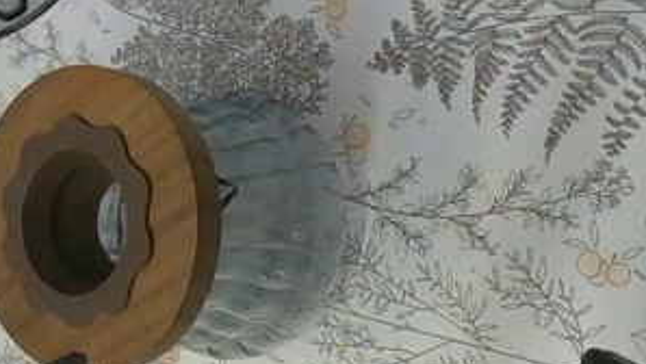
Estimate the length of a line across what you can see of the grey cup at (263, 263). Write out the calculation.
Physical span: about 10.3 cm
Edges: (262, 354), (267, 99)
Span in the image = sqrt((267 - 262)^2 + (354 - 99)^2) = 255 px
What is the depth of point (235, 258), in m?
0.290
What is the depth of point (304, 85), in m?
0.354
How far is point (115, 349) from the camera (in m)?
0.265
